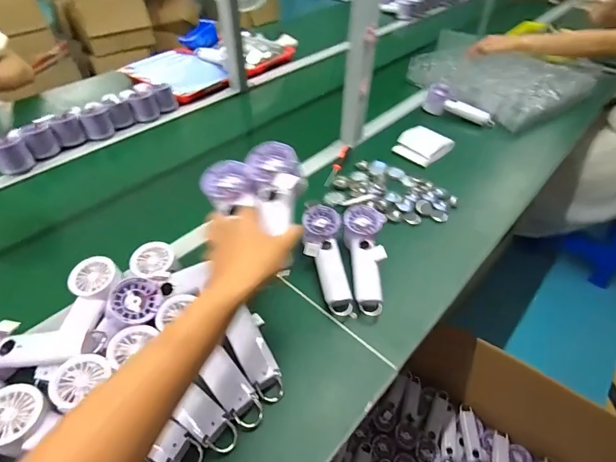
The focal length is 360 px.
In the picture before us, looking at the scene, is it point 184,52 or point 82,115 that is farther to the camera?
point 184,52

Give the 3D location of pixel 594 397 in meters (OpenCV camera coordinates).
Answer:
(0.960, 0.558, 1.186)

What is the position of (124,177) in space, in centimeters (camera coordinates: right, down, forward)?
(-49.2, -14.2, 96.9)

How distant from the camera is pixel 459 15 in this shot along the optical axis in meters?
2.025

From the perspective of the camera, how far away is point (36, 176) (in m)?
0.826

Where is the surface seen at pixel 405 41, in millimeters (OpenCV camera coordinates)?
(522, -1010, 1923)

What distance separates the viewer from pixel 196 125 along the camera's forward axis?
104.3 centimetres

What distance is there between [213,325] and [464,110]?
0.896 meters

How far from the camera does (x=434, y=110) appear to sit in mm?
990

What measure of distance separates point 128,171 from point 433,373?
1.037 metres

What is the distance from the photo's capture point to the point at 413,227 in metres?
0.698

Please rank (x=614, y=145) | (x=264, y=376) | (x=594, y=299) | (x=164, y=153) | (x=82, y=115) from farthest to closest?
(x=594, y=299), (x=614, y=145), (x=164, y=153), (x=82, y=115), (x=264, y=376)

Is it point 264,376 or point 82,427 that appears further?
point 264,376

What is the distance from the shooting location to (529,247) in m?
1.607

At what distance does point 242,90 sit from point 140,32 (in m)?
1.858

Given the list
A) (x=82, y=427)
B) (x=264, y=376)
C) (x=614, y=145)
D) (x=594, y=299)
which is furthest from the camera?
(x=594, y=299)

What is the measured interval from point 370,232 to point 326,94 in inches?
26.49

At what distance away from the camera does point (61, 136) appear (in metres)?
0.839

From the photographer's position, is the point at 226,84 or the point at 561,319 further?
the point at 561,319

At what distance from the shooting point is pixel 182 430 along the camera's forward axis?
41.8cm

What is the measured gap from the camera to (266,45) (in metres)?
1.201

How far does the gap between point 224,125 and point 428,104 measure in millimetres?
592

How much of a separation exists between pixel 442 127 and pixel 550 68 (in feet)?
1.179
